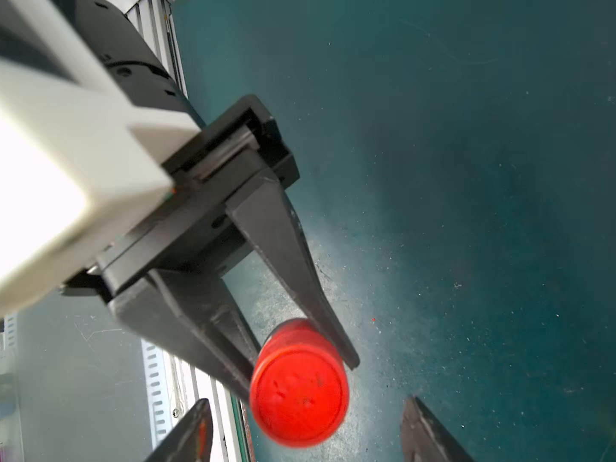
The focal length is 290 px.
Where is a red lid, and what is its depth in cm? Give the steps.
Pixel: (298, 395)
Opposite edges: (261, 350), (338, 429)
Span in the image = sqrt((338 - 261)^2 + (429 - 350)^2) = 110 px
Physical span ≈ 3.3 cm
Depth = focal length * physical span / span in the image = 290 * 3.3 / 110 = 8.7 cm
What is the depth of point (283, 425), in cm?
9.0
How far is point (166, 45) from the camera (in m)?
0.461
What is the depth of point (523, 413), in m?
0.230
